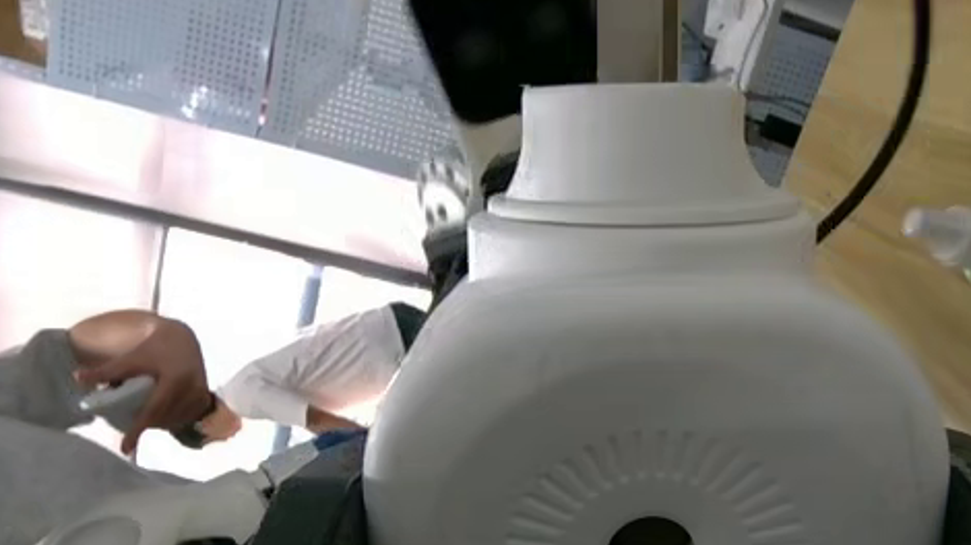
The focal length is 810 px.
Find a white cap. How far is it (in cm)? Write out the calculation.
Pixel: (967, 238)
Edges: (947, 264), (959, 208)
Size in pixels = √((959 − 947)² + (264 − 208)²) = 57 px
Actual size ≈ 2.7 cm
Depth = focal length × actual size ÷ size in pixels = 810 × 2.7 ÷ 57 = 38.4 cm
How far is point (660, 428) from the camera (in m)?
0.07
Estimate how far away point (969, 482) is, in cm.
7.7
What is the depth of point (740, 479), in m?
0.08
